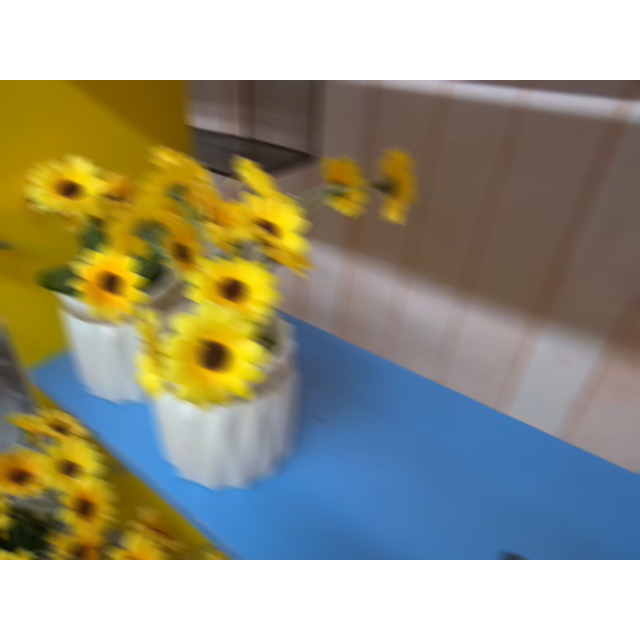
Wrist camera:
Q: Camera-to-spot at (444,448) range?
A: about 0.295m
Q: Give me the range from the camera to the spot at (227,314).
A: about 0.150m
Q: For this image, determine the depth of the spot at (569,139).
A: about 0.387m
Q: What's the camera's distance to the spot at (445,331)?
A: about 0.515m
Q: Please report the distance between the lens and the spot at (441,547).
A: about 0.239m
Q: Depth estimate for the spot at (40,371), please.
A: about 0.327m
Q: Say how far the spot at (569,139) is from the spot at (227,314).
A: about 0.373m
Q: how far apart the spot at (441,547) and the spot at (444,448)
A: about 0.070m
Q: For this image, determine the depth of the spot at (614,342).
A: about 0.420m
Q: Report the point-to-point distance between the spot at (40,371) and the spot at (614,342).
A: about 0.518m
